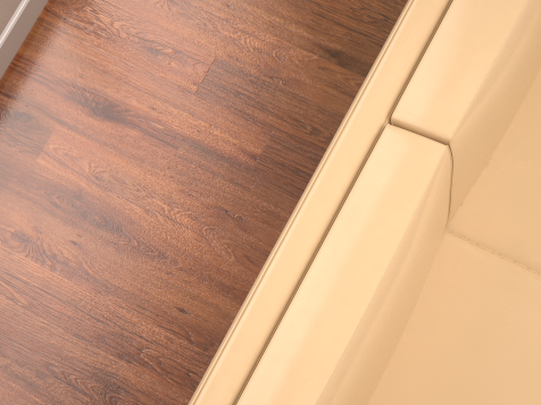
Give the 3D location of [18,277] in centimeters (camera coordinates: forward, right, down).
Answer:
(265, -68, 20)

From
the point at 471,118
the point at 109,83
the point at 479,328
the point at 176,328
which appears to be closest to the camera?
the point at 471,118

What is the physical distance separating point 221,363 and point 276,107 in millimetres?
1153

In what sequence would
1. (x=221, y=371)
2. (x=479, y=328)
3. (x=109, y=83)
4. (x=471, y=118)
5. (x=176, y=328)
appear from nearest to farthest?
(x=221, y=371), (x=471, y=118), (x=479, y=328), (x=176, y=328), (x=109, y=83)

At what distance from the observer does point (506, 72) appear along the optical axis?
1962mm

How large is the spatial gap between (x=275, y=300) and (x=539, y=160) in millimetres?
813

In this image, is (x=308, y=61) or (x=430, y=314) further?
(x=308, y=61)

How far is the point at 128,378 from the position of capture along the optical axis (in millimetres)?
2567

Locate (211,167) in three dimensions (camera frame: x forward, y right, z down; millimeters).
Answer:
(2742, -160, -94)

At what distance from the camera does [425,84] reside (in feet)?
6.30

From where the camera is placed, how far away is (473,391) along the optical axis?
215 cm

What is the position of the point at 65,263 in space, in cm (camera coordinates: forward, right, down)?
(266, -55, 16)

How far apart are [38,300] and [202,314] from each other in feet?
1.46

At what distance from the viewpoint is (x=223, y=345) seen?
1801 millimetres

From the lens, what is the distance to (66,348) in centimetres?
259

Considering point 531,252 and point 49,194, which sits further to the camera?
point 49,194

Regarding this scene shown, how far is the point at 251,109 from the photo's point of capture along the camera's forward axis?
2793 millimetres

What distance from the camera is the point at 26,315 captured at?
2617 mm

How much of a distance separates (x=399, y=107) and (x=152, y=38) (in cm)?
114

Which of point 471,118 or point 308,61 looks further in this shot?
point 308,61

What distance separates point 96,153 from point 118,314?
1.50ft

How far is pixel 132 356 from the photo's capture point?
8.48 ft

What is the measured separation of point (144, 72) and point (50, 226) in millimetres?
509
